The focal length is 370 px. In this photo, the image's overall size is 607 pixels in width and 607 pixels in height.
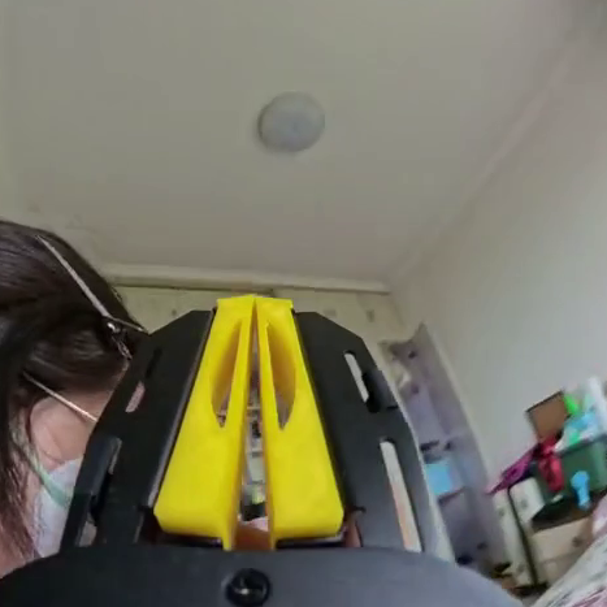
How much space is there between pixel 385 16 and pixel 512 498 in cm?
436.2

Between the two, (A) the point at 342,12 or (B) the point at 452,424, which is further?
(B) the point at 452,424

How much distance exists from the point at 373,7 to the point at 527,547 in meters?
4.837

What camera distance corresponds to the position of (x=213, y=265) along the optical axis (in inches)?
165.22

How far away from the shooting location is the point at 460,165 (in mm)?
3830

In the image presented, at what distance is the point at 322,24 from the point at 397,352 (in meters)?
4.086

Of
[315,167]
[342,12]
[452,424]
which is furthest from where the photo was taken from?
[452,424]

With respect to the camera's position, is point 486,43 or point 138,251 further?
point 138,251

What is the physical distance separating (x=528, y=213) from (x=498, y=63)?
1617mm

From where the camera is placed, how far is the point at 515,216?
380.7cm

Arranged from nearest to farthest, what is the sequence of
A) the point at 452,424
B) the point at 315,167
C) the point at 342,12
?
the point at 342,12, the point at 315,167, the point at 452,424

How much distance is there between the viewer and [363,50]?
2.544m

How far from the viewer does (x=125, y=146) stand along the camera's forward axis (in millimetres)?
2684

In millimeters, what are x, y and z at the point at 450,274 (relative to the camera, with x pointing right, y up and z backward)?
(1920, 370, -4621)

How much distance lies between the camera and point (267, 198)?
357.2cm

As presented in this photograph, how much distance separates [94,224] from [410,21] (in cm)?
343.8

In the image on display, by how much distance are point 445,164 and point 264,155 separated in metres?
2.020

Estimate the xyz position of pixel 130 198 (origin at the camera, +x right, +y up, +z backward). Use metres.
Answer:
(-1.612, 1.013, -3.126)

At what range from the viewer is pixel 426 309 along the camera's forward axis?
4.922 m

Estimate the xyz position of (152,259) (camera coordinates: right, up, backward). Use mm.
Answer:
(-1681, 507, -3856)

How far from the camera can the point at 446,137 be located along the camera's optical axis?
11.367 feet

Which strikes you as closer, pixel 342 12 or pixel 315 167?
pixel 342 12

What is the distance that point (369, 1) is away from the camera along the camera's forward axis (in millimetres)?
2218
